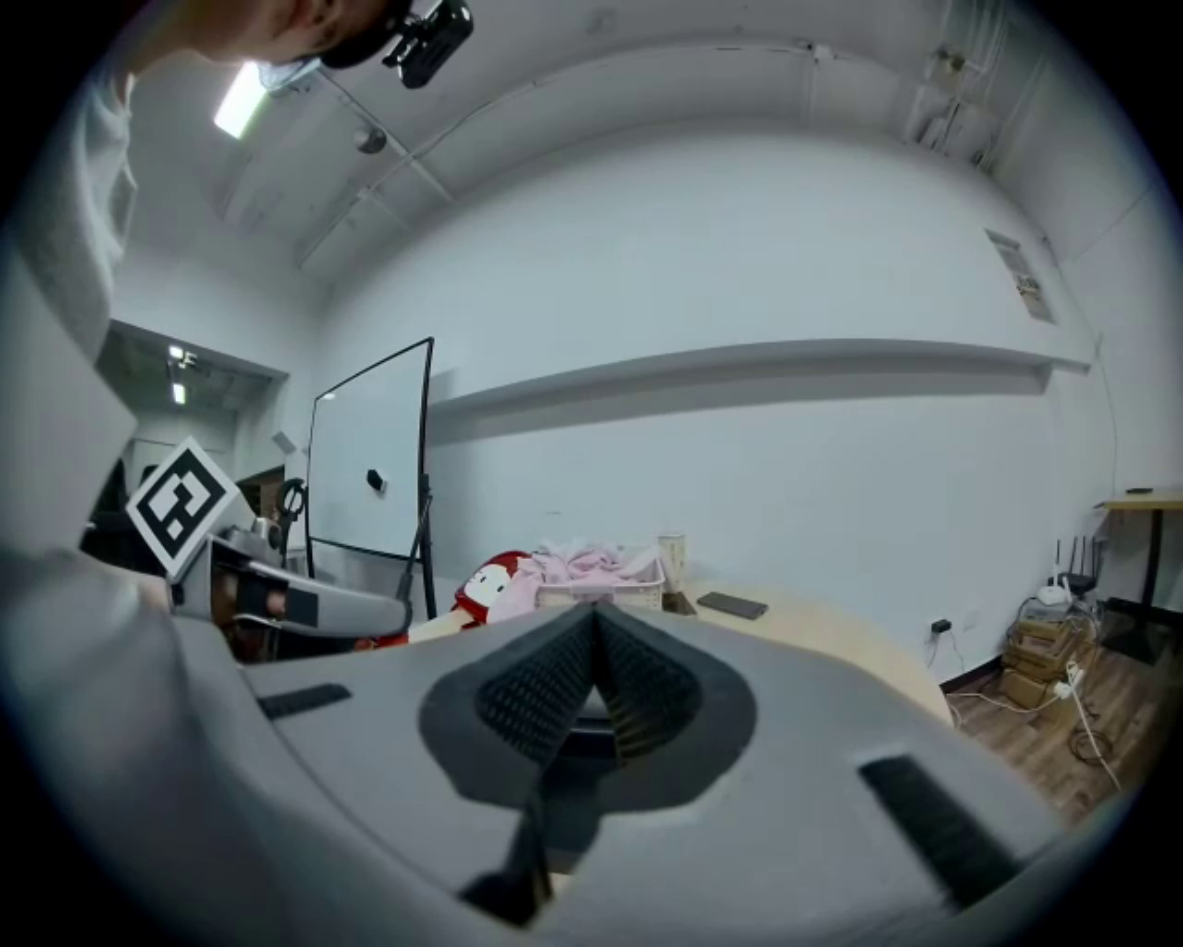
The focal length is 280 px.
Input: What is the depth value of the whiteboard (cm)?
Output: around 106.9 cm
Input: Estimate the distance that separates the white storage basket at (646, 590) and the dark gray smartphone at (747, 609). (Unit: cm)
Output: around 30.6 cm
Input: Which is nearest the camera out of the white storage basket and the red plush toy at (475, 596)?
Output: the white storage basket
